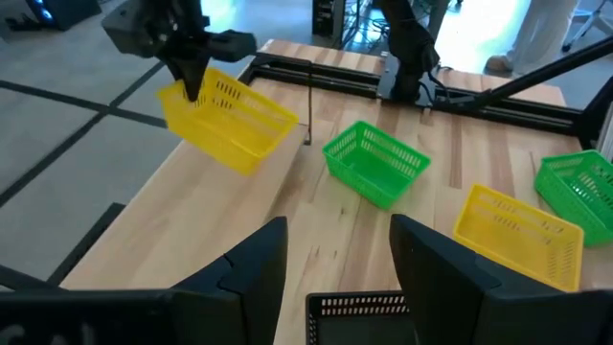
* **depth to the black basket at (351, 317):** 404 millimetres
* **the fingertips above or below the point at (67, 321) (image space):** Above
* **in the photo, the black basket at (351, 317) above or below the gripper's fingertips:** Below
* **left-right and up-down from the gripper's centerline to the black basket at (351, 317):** Right: 44 millimetres, down: 257 millimetres
